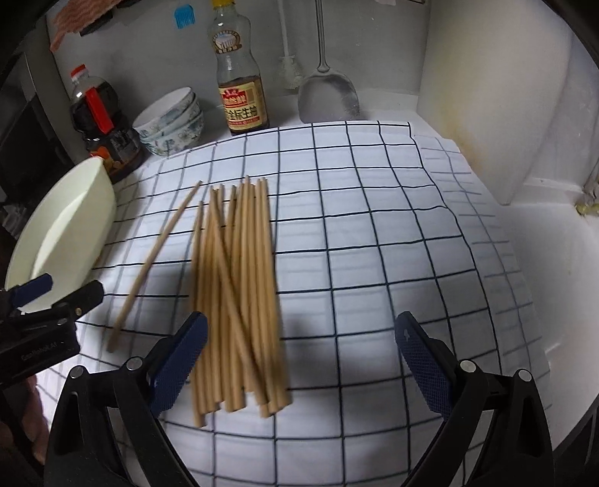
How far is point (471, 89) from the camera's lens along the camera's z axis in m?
0.208

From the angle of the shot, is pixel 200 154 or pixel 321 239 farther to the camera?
pixel 200 154

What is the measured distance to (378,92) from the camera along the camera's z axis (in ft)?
1.194

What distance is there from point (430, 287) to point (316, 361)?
0.113 m

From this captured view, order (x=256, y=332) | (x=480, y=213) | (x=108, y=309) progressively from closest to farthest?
(x=256, y=332) < (x=108, y=309) < (x=480, y=213)

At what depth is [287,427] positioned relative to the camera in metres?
0.126

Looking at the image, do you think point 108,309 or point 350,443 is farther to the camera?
point 108,309

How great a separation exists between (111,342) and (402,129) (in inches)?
17.55

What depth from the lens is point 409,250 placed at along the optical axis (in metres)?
0.200

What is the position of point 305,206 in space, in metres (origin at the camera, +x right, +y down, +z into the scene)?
(0.006, -0.038, 0.244)

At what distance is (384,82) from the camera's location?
349 mm

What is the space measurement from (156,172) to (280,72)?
26.0 cm

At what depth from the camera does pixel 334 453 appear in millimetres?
111

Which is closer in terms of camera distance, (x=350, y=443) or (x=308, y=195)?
(x=350, y=443)

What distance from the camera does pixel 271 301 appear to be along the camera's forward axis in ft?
0.602

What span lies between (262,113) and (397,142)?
0.667 feet

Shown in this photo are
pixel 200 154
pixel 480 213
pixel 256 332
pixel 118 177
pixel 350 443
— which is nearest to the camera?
pixel 350 443

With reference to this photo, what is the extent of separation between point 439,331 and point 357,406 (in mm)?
86

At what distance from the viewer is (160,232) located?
0.809 ft

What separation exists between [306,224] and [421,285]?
121mm

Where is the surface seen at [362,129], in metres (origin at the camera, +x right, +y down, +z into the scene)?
(0.087, -0.159, 0.294)

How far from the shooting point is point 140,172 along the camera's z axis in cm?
31.8

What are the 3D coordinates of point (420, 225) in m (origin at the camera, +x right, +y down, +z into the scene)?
(0.120, -0.019, 0.212)
